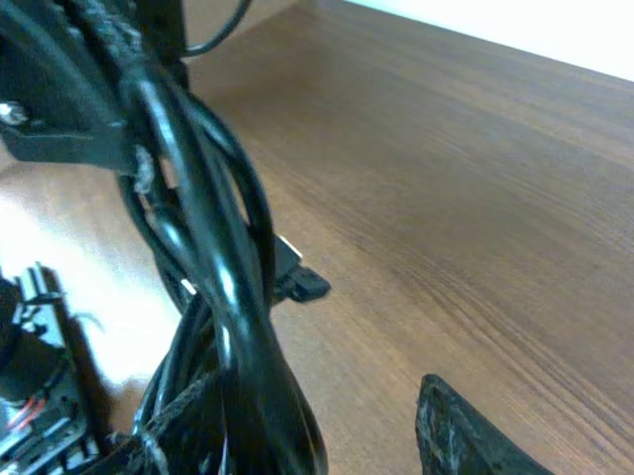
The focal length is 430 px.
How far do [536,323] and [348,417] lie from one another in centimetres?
18.9

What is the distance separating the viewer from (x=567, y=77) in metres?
0.587

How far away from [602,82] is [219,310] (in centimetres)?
66.1

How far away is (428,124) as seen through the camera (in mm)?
596

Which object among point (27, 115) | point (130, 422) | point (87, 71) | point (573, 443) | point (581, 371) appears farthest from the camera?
point (130, 422)

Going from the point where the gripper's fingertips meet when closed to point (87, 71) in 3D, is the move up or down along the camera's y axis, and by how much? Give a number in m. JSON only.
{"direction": "up", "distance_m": 0.073}

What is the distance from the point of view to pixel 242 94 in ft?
2.556

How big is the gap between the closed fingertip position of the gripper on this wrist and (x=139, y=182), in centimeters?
6.7

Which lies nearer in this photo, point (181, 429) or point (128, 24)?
point (181, 429)

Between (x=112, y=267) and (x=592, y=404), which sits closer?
(x=592, y=404)

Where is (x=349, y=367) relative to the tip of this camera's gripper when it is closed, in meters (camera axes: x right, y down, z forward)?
(0.029, 0.087, 0.306)

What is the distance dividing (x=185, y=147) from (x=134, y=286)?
502mm

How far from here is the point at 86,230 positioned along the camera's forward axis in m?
0.639

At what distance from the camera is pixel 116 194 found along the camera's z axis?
0.677m

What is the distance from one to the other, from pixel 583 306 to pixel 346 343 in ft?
0.719

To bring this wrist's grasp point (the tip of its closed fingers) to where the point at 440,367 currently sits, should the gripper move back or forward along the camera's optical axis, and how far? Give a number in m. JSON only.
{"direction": "forward", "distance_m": 0.284}

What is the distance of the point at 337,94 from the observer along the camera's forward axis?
2.302 feet

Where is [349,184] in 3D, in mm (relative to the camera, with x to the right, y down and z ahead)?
(42, -70, 559)

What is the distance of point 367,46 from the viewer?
77.8cm

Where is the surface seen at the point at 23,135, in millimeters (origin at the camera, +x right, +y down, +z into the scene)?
(-86, -30, 127)

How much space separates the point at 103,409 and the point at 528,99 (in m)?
0.641

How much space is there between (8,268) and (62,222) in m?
0.097

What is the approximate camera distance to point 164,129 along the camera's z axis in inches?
3.45

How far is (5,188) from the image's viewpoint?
0.780m

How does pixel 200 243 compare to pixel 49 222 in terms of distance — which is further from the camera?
pixel 49 222

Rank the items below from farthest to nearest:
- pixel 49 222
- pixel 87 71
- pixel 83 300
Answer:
pixel 49 222, pixel 83 300, pixel 87 71

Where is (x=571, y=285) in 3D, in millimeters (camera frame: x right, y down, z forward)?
(239, 45, 395)
